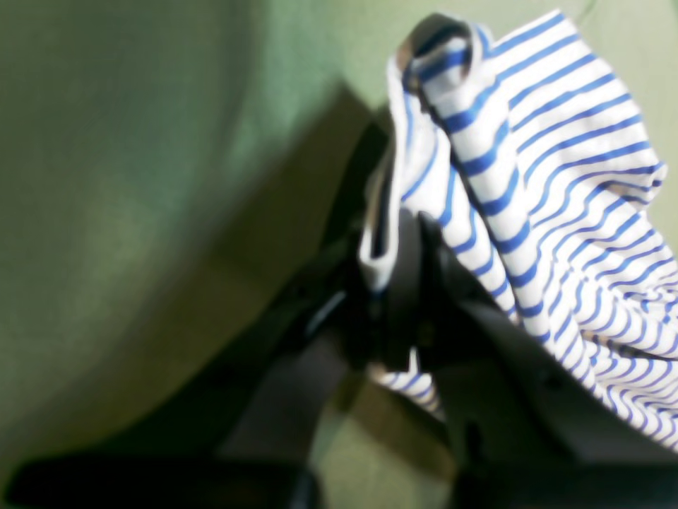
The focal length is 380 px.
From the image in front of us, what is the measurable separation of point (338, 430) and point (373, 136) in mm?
152

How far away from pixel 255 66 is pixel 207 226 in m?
0.074

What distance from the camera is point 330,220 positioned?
191 millimetres

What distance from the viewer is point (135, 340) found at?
159mm

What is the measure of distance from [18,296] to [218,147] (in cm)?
8.8

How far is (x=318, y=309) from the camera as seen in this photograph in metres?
0.082

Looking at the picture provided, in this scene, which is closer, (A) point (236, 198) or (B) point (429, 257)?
(B) point (429, 257)

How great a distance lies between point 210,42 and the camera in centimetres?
16.9

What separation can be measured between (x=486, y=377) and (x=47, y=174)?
6.28 inches

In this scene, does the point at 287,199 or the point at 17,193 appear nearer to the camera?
the point at 17,193

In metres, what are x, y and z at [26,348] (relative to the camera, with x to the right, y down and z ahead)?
(-0.108, 0.033, 0.147)

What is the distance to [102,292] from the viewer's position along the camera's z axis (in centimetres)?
15.5

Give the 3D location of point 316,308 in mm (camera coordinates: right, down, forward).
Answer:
(-4, 11, 83)

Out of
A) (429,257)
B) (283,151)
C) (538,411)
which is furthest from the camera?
(283,151)

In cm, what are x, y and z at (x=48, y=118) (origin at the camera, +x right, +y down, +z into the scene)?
(-10.1, -4.8, 14.7)

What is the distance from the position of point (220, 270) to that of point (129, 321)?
1.50 inches

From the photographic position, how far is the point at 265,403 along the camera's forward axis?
64mm

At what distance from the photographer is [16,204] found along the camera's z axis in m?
0.144

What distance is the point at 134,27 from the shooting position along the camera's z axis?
157mm

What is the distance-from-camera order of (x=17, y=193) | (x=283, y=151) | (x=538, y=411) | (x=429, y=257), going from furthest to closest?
(x=283, y=151) > (x=17, y=193) > (x=429, y=257) > (x=538, y=411)

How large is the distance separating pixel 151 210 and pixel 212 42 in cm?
7.5

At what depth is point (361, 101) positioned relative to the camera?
0.650 ft
